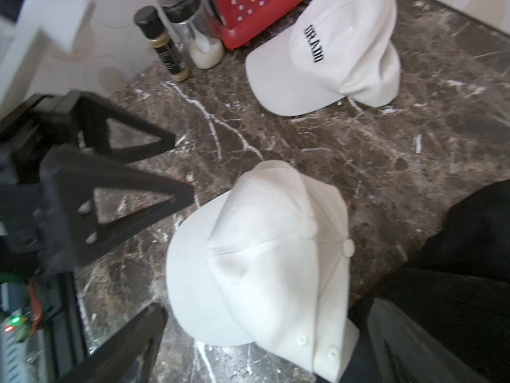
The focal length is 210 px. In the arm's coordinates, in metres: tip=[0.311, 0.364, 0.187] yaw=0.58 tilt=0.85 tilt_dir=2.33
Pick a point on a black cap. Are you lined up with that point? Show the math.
Black cap: at (148, 20)
Spot straight below the gripper: (289, 299)
Offset right in the picture ≈ -0.211 m
Offset up in the picture ≈ 0.358 m
Picture right, in the arm's axes = (cos(yaw), sin(yaw)) = (cos(0.58), sin(0.58)) = (0.836, 0.548)
Picture up, in the arm's axes = (-sin(yaw), cos(yaw)) = (-0.548, 0.836)
Move = offset right × picture right + offset up × picture up = -0.211 × (0.836, 0.548) + 0.358 × (-0.548, 0.836) = (-0.373, 0.184) m
Target = tip + move = (0.311, 0.364) + (-0.373, 0.184) = (-0.062, 0.548) m
Length of the move = √((-0.373)² + 0.184²) = 0.416 m
Lined up (within 0.02 m)? 0.416 ≥ 0.02, so no
